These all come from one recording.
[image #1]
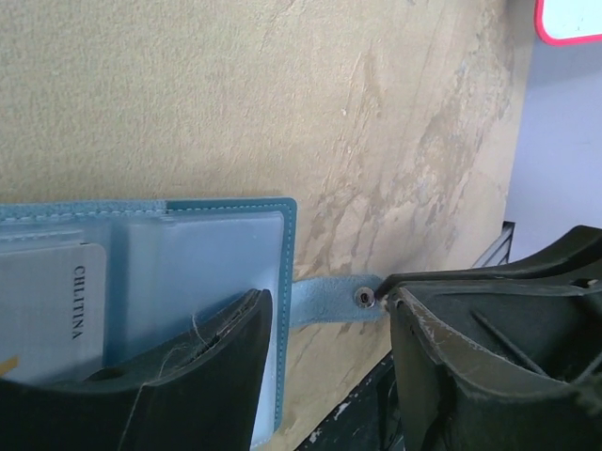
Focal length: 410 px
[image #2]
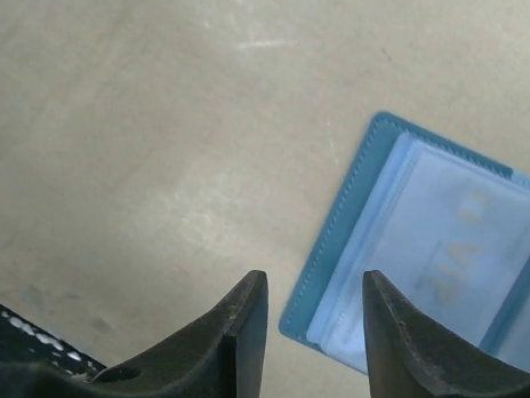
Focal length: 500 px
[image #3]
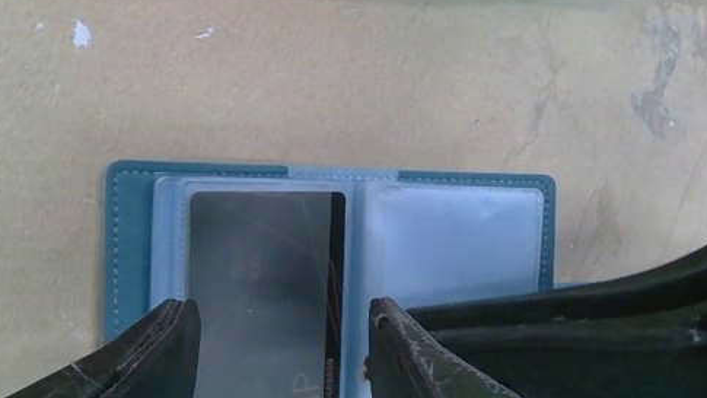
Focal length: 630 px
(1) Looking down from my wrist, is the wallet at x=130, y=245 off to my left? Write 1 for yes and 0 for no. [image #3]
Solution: 1
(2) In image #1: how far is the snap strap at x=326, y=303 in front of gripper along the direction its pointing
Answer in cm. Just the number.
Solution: 3.1
